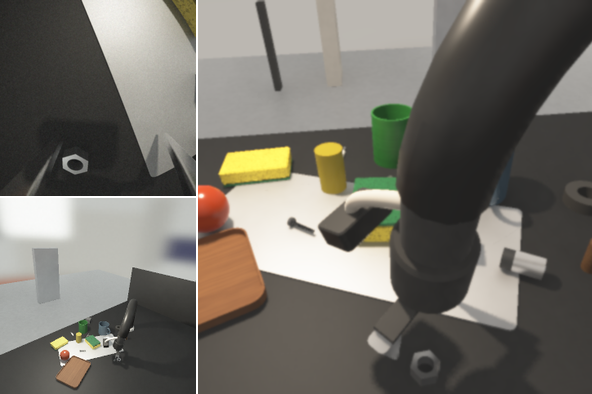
the nut located at (74, 165) depth value: 13 centimetres
lens-to-surface at (78, 11) distance: 10 centimetres
viewer distance to the surface at (52, 87): 11 centimetres
greater camera distance (the surface at (34, 80), the surface at (193, 145)): The surface at (193, 145)
